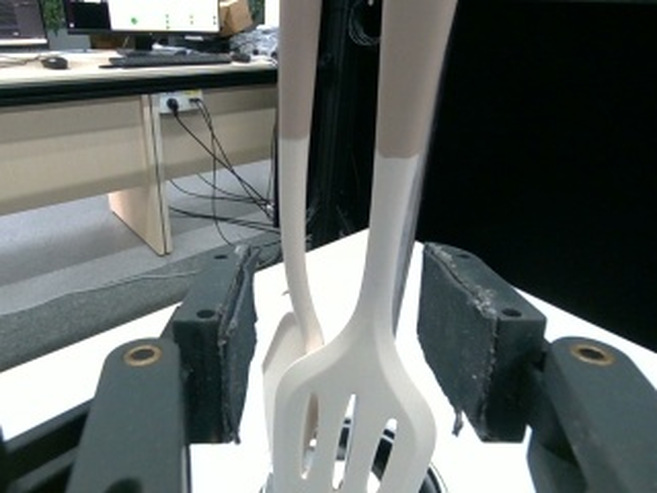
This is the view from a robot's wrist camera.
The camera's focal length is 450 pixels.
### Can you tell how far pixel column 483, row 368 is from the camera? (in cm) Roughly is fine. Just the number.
8

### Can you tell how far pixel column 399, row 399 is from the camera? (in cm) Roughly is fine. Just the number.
20

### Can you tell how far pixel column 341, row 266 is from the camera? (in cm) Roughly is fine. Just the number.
63

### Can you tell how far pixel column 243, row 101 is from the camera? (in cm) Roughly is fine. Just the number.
175

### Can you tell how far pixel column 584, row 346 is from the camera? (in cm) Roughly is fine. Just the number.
7

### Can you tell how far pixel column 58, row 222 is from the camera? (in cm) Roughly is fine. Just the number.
200

